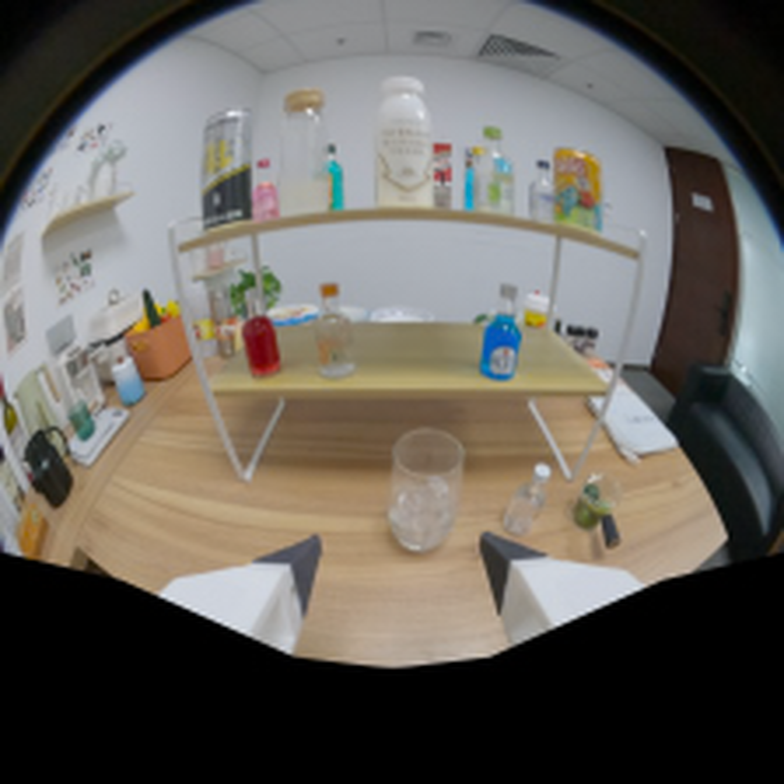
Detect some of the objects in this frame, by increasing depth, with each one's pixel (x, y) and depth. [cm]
yellow beverage can: [575, 173]; 19.0 cm
small clear glass bottle: [495, 173]; 20.6 cm
white bottle: [540, 201]; 28.9 cm
blue liquid bottle: [502, 341]; 29.0 cm
white bottle: [526, 502]; 29.0 cm
small clear glass bottle: [334, 337]; 29.4 cm
red liquid bottle: [260, 337]; 29.9 cm
glass cup with limes: [600, 495]; 30.3 cm
clear drinking glass: [428, 463]; 31.1 cm
two-tier wooden shelf rack: [393, 358]; 36.0 cm
orange basket: [162, 351]; 61.1 cm

